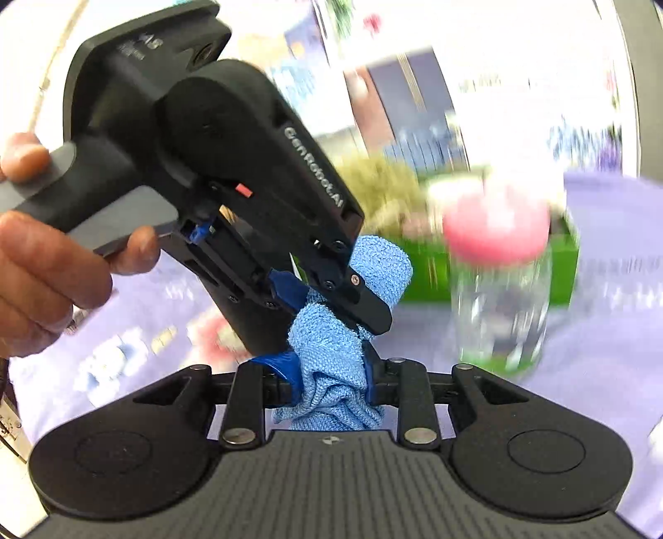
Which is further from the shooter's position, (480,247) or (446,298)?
(446,298)

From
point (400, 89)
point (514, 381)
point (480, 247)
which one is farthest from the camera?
point (400, 89)

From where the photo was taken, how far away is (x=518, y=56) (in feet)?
1.074

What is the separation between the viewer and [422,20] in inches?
14.02

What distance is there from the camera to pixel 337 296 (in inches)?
6.12

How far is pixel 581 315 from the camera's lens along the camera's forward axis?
20.4 centimetres

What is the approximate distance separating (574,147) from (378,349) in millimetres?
461

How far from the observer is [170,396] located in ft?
0.241

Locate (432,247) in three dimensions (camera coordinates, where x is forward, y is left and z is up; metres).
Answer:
(0.262, -0.088, 0.020)

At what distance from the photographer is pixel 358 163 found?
13.09 inches

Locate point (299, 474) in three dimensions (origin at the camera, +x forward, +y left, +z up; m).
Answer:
(0.044, 0.005, -0.034)

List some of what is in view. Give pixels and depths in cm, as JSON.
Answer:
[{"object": "pink lid", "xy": [497, 231], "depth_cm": 15.4}]

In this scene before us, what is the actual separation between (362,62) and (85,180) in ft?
1.597

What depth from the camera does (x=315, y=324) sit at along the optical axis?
0.486 feet

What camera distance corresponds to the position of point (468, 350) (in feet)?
0.647

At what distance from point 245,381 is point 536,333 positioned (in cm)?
19.3

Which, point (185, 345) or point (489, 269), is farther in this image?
point (185, 345)

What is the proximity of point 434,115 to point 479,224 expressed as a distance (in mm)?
361
